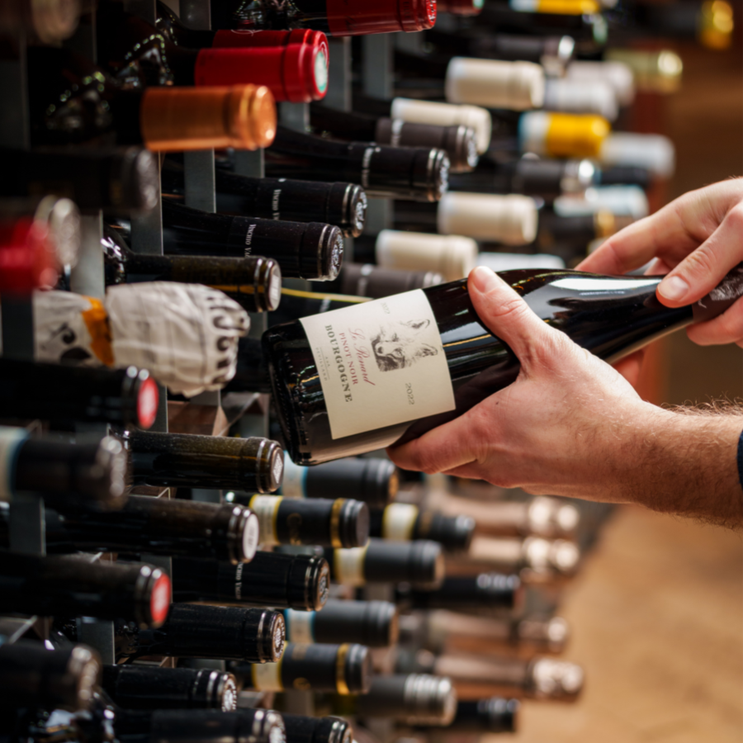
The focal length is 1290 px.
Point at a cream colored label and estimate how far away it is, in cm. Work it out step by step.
Location: (380, 363)
Opposite edges: (313, 352), (450, 378)
Size in pixels = √((450 - 313)² + (378 - 352)²) = 139 px
True size ≈ 7.3 cm
Distance = focal length × true size / size in pixels = 1290 × 7.3 / 139 = 67.7 cm
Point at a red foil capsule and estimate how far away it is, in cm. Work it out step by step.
Location: (270, 68)
Opposite edges: (196, 66), (326, 68)
Size in pixels = √((326 - 196)² + (68 - 66)²) = 130 px
True size ≈ 6.2 cm
Distance = focal length × true size / size in pixels = 1290 × 6.2 / 130 = 61.5 cm
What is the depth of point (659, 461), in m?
0.683
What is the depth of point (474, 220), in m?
0.928
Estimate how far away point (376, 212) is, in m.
0.875
